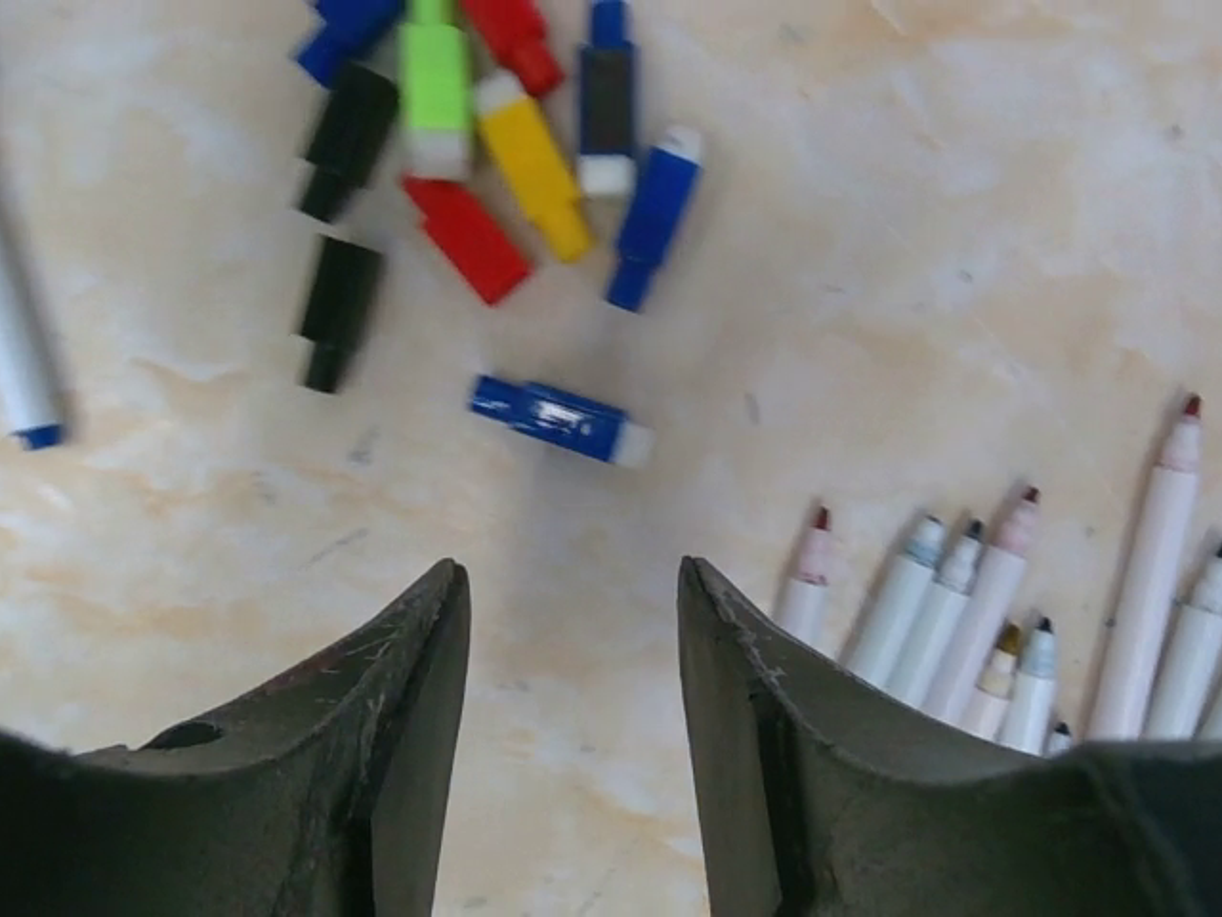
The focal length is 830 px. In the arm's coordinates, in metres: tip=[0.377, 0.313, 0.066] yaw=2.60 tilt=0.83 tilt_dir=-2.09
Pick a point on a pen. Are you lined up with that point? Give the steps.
Pen: at (1171, 486)
Spot straight below the gripper: (583, 543)
Offset right in the picture ≈ 0.133 m
Offset up in the picture ≈ 0.014 m
Picture right, in the arm's axes = (cos(yaw), sin(yaw)) = (cos(2.60), sin(2.60)) = (-0.857, 0.516)
Picture up, in the arm's axes = (-sin(yaw), cos(yaw)) = (-0.516, -0.857)
Move = offset right * picture right + offset up * picture up = 0.133 * (-0.857, 0.516) + 0.014 * (-0.516, -0.857) = (-0.121, 0.057) m
Target = tip + move = (0.377, 0.313) + (-0.121, 0.057) = (0.256, 0.370) m
Length of the move = sqrt((-0.121)^2 + 0.057^2) = 0.134 m
Lined up (within 0.02 m)? 0.134 >= 0.02, so no
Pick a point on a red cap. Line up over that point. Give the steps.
Red cap: at (463, 230)
Spot straight below the gripper: (583, 543)
Offset right in the picture ≈ -0.026 m
Offset up in the picture ≈ 0.070 m
Picture right, in the arm's axes = (cos(yaw), sin(yaw)) = (cos(2.60), sin(2.60)) = (-0.857, 0.516)
Picture up, in the arm's axes = (-sin(yaw), cos(yaw)) = (-0.516, -0.857)
Move = offset right * picture right + offset up * picture up = -0.026 * (-0.857, 0.516) + 0.070 * (-0.516, -0.857) = (-0.014, -0.073) m
Target = tip + move = (0.377, 0.313) + (-0.014, -0.073) = (0.363, 0.240) m
Length of the move = sqrt((-0.014)^2 + (-0.073)^2) = 0.074 m
Lined up already (within 0.02 m)? 0.074 >= 0.02, so no
